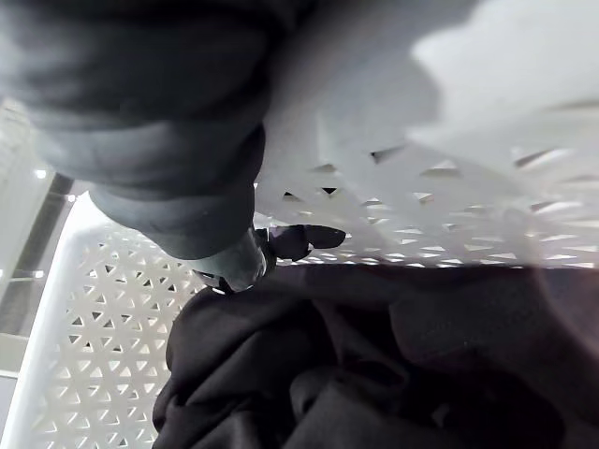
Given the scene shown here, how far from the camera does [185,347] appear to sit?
6.43 inches

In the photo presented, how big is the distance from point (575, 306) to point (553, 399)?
0.141ft

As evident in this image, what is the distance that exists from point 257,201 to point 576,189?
0.306 feet

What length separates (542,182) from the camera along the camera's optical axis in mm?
74

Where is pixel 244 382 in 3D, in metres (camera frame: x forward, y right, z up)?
(0.142, -0.024, -0.074)

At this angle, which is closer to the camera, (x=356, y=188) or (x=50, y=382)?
(x=356, y=188)

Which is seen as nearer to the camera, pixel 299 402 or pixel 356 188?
pixel 356 188

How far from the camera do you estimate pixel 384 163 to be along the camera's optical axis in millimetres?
78

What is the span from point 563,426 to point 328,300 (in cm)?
11.6

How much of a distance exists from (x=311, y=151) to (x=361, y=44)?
0.115 ft

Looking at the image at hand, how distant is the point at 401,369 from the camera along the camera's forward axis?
0.458ft

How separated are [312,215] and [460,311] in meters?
0.089

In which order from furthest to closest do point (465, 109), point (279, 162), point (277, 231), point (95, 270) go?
1. point (95, 270)
2. point (277, 231)
3. point (279, 162)
4. point (465, 109)

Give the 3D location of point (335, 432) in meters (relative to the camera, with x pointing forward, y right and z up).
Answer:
(0.113, 0.018, -0.080)

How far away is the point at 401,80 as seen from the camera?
0.170 ft

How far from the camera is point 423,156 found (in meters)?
0.074

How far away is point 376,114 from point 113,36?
4.9 centimetres

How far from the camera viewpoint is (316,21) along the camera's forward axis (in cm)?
4.3

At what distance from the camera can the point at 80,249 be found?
163mm

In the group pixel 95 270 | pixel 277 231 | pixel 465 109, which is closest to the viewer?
pixel 465 109

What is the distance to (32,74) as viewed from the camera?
0.039m

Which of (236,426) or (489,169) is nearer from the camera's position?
(489,169)

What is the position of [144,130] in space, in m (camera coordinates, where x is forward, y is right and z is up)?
(0.048, -0.025, 0.018)
